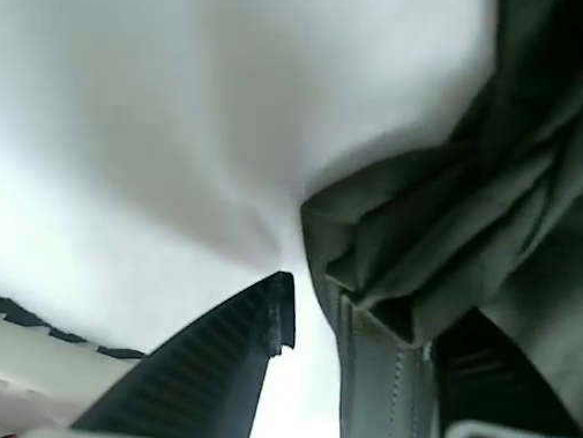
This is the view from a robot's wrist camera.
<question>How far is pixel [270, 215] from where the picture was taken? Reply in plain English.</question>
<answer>The camera sees pixel [270, 215] at a depth of 10.3 cm.</answer>
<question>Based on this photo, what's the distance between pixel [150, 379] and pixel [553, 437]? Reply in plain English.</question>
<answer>Measured point to point, pixel [150, 379] and pixel [553, 437] are 6.7 cm apart.</answer>
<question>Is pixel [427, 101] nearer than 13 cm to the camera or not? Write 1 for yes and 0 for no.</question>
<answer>1</answer>
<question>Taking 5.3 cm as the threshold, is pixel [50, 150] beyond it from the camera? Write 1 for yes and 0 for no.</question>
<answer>1</answer>
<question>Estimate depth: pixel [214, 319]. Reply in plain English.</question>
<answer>The distance between the camera and pixel [214, 319] comes out to 11.0 cm.</answer>
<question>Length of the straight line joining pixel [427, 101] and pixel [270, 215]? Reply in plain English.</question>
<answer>A string stretched from pixel [427, 101] to pixel [270, 215] would measure 3.8 cm.</answer>
